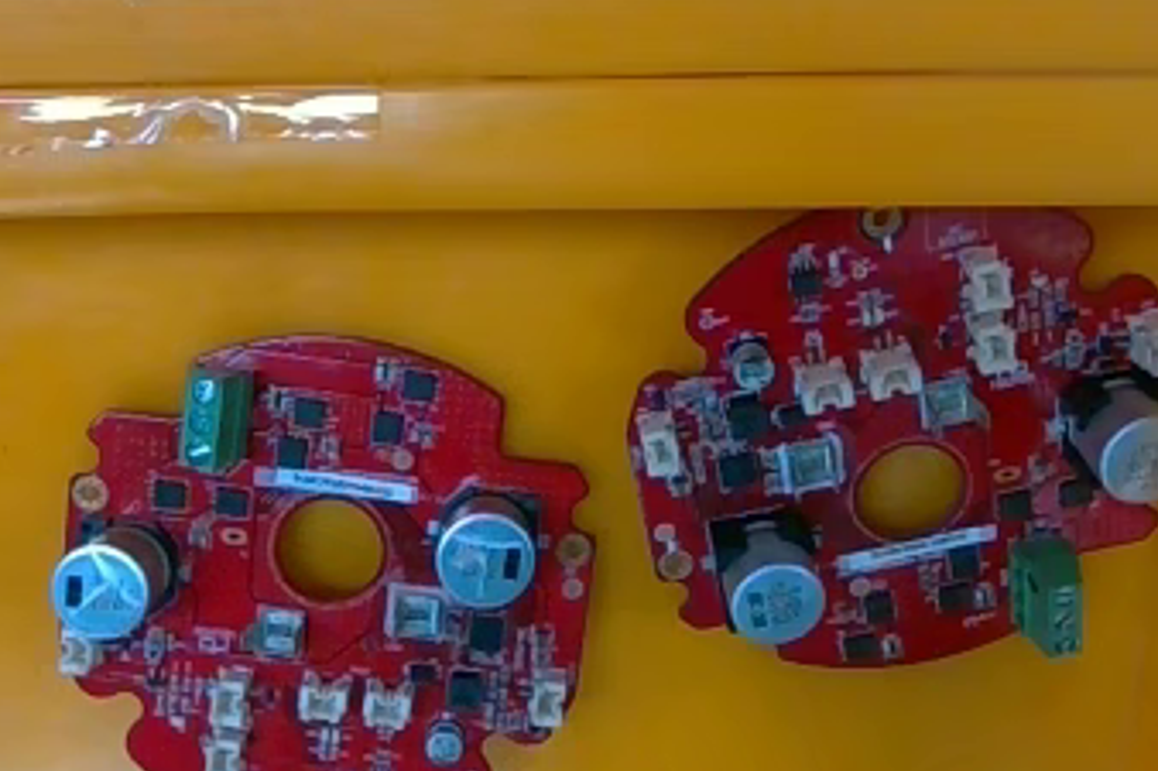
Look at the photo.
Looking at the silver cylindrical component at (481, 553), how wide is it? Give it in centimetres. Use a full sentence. The silver cylindrical component at (481, 553) is roughly 1.6cm across.
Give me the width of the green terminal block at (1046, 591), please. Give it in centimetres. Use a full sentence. A grasp on the green terminal block at (1046, 591) requires a jaw opening of about 1.1cm.
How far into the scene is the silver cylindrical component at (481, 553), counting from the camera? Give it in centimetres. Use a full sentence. The depth of the silver cylindrical component at (481, 553) is 21.9cm.
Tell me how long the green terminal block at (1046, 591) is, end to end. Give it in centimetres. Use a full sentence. In real life, the green terminal block at (1046, 591) is about 2.0cm long.
